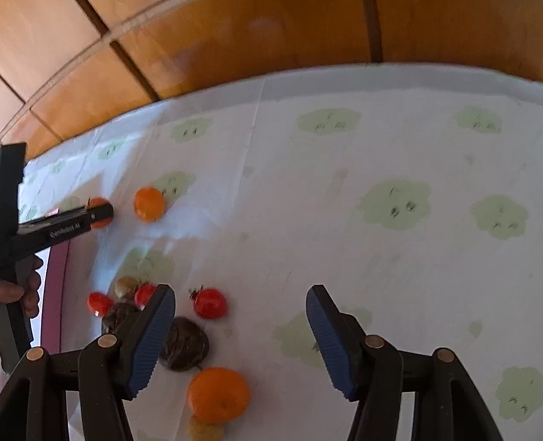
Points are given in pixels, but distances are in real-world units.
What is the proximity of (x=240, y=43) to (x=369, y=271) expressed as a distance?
309 millimetres

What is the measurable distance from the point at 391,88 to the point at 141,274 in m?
0.346

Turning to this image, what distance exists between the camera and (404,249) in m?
0.180

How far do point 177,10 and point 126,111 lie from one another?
9.65 inches

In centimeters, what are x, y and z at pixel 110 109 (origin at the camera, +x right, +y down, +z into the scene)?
(-30.8, -22.0, 40.8)

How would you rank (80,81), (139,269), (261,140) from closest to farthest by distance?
(139,269)
(261,140)
(80,81)

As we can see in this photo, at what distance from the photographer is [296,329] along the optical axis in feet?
0.576

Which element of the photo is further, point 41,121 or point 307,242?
point 41,121

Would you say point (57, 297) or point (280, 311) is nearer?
point (280, 311)

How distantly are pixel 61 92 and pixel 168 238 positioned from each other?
1.445 ft

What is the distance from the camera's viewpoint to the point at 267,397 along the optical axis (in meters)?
0.155

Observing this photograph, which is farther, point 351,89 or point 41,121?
point 41,121

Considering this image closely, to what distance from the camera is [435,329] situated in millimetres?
146

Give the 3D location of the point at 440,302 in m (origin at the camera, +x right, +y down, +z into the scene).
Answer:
(0.123, 0.058, 0.154)

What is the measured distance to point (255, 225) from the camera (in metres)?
0.227

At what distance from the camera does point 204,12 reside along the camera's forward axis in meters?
0.245

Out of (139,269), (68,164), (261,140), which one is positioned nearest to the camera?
(139,269)

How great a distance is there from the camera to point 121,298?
222 millimetres

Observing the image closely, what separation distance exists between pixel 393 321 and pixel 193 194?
220 millimetres

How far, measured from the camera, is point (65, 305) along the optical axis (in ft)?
0.790

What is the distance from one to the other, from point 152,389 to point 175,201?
19.2 cm

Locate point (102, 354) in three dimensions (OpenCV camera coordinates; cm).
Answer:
(-4.9, 4.1, 5.8)

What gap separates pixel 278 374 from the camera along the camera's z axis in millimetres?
162
